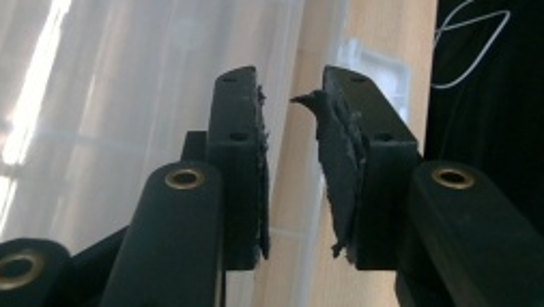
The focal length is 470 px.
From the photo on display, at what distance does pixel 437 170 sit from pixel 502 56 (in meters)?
0.29

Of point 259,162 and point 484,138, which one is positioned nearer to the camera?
point 259,162

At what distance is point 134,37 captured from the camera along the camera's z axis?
1.013 feet

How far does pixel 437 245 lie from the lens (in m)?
0.07

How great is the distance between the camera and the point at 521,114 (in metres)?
0.31

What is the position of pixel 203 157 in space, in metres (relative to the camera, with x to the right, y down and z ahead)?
(-0.014, 0.001, 0.095)

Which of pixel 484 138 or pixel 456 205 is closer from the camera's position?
pixel 456 205

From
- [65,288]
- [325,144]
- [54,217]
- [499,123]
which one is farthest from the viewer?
[499,123]

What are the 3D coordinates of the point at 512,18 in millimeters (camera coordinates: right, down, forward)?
(177, -100, 342)

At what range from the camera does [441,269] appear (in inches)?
2.67

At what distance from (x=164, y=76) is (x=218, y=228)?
25.6 cm

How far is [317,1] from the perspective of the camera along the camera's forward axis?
0.32m

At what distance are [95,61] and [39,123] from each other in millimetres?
54

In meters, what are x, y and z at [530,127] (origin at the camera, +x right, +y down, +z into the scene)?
(0.164, -0.017, 0.302)

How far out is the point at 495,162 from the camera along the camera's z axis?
31.5cm

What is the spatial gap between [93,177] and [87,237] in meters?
0.04

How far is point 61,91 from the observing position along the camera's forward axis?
11.82 inches

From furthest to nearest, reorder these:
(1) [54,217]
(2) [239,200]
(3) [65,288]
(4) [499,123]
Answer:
(4) [499,123] > (1) [54,217] > (2) [239,200] > (3) [65,288]

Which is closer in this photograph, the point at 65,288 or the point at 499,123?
the point at 65,288

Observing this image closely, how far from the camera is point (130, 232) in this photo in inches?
2.59

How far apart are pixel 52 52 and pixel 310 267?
220 mm

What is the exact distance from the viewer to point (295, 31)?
318 mm

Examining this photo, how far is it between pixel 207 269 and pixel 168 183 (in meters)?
0.02
